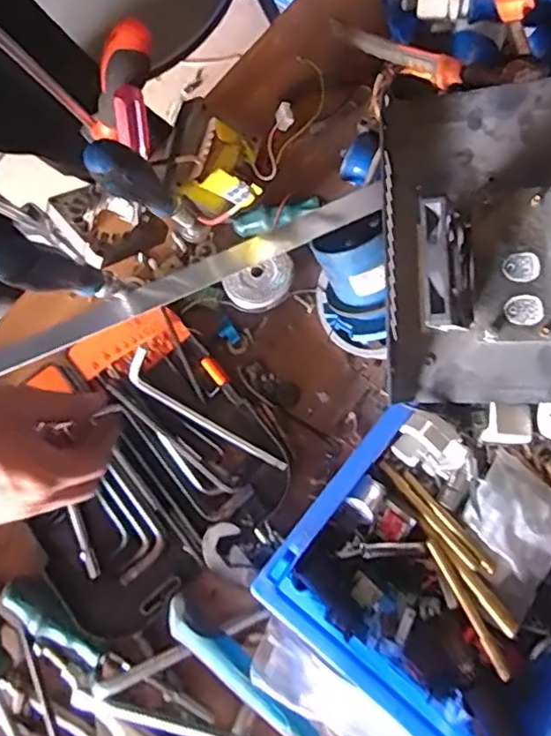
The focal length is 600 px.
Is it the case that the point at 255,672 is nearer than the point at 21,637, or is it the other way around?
the point at 255,672

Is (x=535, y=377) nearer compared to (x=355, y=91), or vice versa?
(x=535, y=377)

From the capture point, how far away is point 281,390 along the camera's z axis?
0.536 m

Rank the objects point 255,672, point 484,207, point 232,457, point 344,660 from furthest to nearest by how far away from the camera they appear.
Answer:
point 232,457
point 255,672
point 344,660
point 484,207

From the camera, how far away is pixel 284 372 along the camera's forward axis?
536mm

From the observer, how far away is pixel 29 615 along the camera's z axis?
0.527 meters

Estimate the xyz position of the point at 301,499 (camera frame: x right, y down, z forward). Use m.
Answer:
(0.025, 0.107, 0.536)

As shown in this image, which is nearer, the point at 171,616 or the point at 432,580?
the point at 432,580

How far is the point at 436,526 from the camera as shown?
0.453 meters

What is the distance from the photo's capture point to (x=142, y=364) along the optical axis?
1.741 feet

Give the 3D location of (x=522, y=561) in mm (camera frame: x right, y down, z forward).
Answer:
(174, 131, 436)

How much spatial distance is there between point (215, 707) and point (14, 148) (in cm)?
63.0

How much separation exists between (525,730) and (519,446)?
0.181m

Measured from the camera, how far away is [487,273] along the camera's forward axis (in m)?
0.380

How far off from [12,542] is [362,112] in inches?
19.11

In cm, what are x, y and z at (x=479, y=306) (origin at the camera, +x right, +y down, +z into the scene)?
(13.4, -4.1, 38.2)

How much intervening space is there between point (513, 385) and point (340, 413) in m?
0.166

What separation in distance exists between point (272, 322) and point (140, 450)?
15.3 cm

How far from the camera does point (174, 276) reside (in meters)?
0.560

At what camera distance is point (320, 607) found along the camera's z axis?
46.5 centimetres

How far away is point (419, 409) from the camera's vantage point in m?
0.430

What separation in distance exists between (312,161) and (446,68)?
0.471 ft

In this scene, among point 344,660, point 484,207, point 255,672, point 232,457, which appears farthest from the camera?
point 232,457
